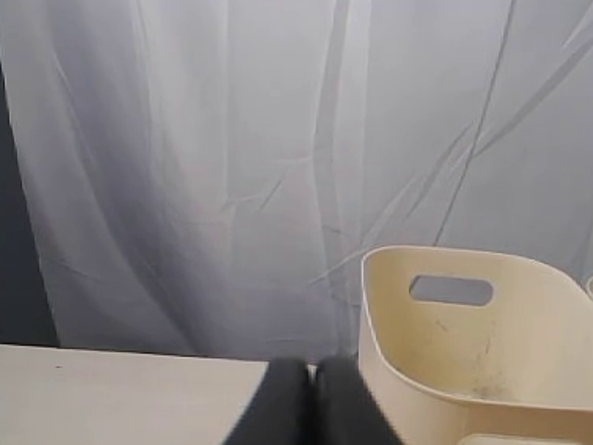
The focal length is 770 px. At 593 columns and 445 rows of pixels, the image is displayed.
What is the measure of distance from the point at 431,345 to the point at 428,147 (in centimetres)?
22.4

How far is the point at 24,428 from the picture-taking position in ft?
2.060

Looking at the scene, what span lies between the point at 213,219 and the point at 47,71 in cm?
25.4

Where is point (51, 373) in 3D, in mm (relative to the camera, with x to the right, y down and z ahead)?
(-221, 136, 707)

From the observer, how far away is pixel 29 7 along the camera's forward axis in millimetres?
857

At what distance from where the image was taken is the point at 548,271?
0.663 m

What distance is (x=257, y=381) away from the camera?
72.3 centimetres

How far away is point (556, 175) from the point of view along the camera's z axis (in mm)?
821

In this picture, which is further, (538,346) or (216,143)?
(216,143)

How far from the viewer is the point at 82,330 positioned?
42.05 inches

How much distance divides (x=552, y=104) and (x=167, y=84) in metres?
0.405

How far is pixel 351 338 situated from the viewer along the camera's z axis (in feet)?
3.012

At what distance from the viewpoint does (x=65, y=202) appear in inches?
38.32

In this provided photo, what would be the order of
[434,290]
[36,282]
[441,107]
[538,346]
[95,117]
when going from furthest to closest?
[36,282] → [95,117] → [441,107] → [434,290] → [538,346]

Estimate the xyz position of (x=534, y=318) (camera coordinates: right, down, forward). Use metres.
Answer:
(0.206, 0.083, 0.672)

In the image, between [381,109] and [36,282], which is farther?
[36,282]

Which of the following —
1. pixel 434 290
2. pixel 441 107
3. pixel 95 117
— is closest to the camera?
pixel 434 290

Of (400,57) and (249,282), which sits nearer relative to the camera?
(400,57)

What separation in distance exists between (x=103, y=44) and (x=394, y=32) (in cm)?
31.7

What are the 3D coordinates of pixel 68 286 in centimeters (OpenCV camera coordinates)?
(-30.3, 8.5, 103.7)

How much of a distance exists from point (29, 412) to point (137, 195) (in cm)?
32.7

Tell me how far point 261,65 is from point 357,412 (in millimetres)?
732

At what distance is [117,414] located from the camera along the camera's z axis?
0.657 meters
